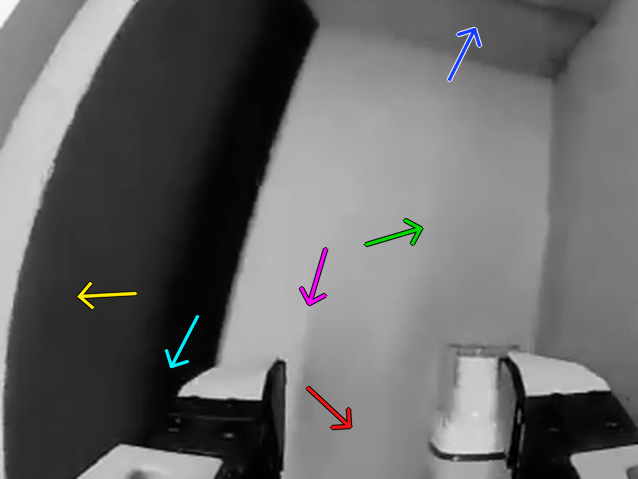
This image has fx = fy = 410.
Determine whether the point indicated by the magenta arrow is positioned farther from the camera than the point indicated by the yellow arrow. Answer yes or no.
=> yes
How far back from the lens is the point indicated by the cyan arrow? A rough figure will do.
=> roughly 144 mm
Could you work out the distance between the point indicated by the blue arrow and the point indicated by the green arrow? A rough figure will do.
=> roughly 94 mm
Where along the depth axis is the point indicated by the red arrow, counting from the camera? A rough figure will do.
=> roughly 147 mm
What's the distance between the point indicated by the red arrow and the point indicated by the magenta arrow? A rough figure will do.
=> roughly 51 mm
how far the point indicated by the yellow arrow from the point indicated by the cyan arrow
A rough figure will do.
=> roughly 58 mm
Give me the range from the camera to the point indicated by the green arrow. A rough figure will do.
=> roughly 160 mm
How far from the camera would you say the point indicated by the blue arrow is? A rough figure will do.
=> roughly 154 mm
